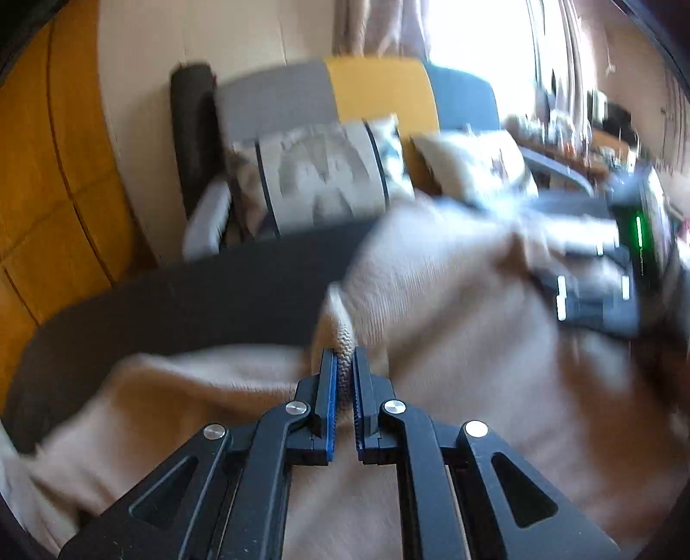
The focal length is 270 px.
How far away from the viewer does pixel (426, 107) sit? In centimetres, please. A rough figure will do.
76 cm
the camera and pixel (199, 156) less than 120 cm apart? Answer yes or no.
yes
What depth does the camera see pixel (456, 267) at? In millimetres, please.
220 mm
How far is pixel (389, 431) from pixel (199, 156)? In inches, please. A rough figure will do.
36 in
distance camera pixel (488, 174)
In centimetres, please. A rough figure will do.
74 cm
